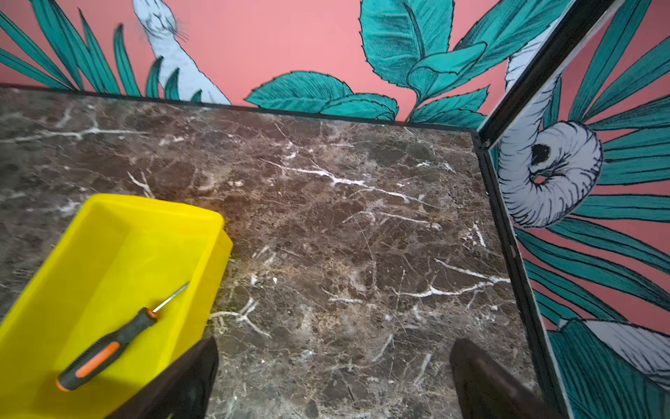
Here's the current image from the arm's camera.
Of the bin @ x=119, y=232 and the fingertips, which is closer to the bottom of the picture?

the fingertips

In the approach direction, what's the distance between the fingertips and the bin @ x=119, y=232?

22.2 cm

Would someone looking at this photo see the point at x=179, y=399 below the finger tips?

yes

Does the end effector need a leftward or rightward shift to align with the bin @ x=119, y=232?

left

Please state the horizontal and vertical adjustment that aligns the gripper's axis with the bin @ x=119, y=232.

left by 29.2 cm, then down by 8.1 cm

